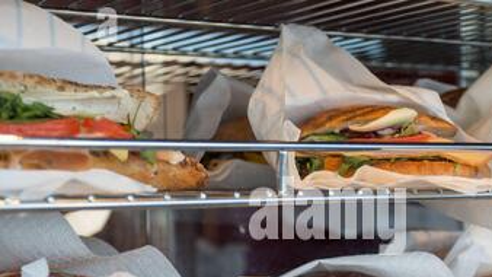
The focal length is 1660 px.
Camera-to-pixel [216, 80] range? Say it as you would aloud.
One hundred thirty-three centimetres
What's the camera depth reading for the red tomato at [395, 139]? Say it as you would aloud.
One hundred twenty-one centimetres
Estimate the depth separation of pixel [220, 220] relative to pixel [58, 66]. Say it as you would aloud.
Thirty-one centimetres
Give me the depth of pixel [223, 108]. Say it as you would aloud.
One hundred thirty-three centimetres
